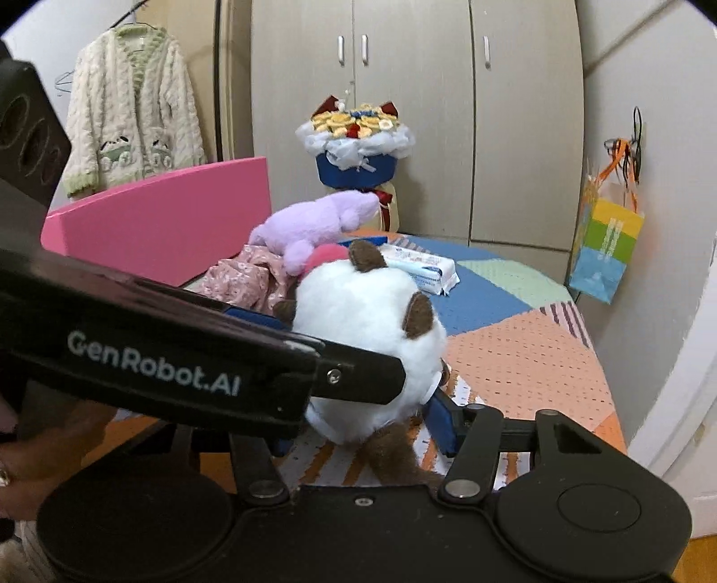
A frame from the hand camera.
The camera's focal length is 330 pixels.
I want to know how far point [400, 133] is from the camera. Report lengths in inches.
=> It's 27.1 inches away.
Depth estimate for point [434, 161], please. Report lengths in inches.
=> 35.1 inches, roughly.
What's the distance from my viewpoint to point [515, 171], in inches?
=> Around 33.4 inches.
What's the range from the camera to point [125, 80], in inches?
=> I'd estimate 26.6 inches.
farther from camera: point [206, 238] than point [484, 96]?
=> No
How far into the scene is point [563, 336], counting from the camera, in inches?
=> Depth: 9.2 inches.
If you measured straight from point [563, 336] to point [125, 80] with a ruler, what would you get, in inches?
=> ~51.9 inches
